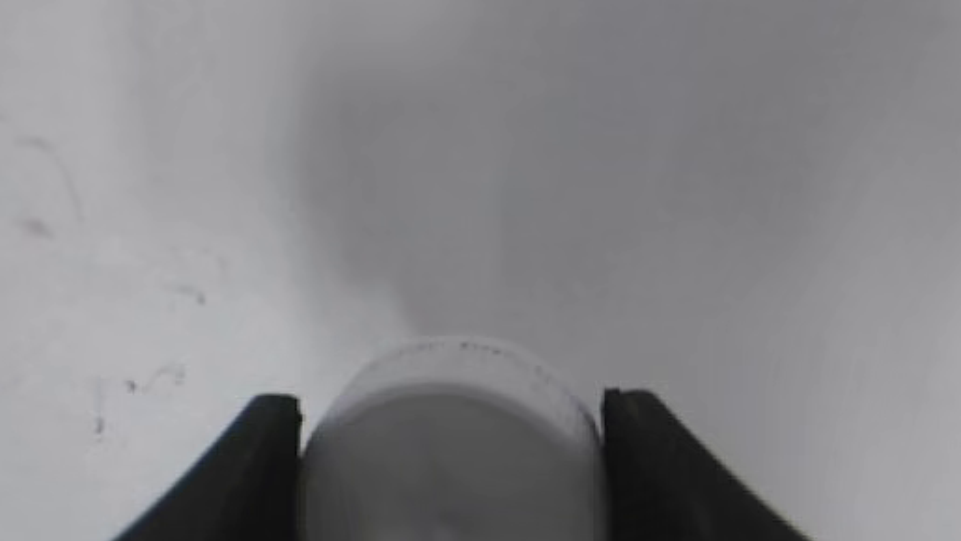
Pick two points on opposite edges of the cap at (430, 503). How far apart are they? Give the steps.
True size ≈ 3.7 cm
Endpoints: (299, 503), (605, 503)
Size in the image = 605 - 299 = 306 px
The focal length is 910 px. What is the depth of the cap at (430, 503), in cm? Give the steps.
Depth = focal length × true size / size in the image = 910 × 3.7 / 306 = 11.0 cm
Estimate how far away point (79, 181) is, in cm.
15.6
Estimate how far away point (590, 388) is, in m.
0.162
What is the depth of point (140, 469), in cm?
17.2
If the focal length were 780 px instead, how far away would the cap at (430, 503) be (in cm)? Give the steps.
Depth = focal length × true size / size in the image = 780 × 3.7 / 306 = 9.4 cm
